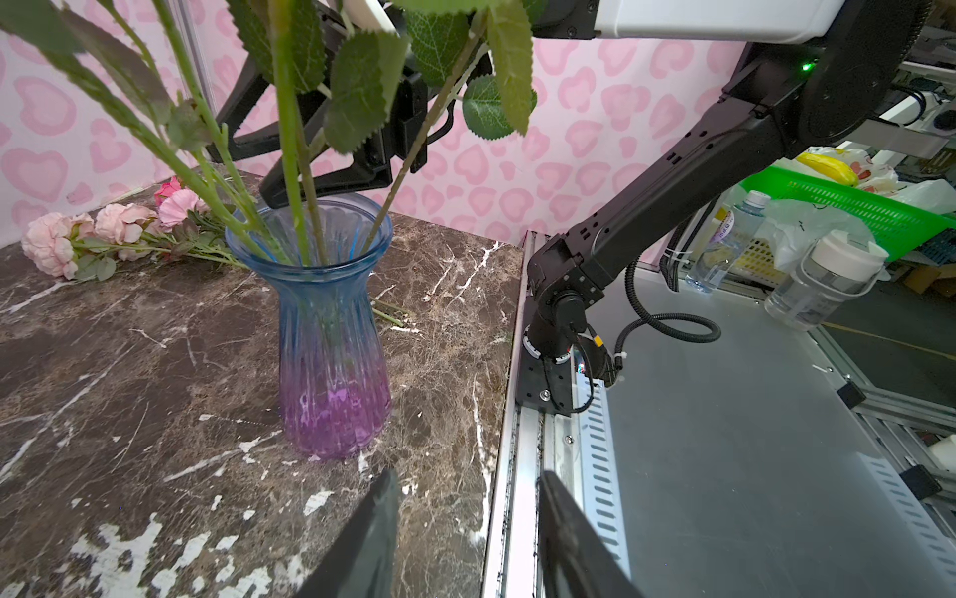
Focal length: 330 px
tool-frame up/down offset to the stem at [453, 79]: 10.1 cm up
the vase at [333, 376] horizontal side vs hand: left
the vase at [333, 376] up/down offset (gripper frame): 8.6 cm down
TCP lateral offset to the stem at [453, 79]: 0.6 cm to the left
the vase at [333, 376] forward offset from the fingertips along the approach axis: 15.1 cm
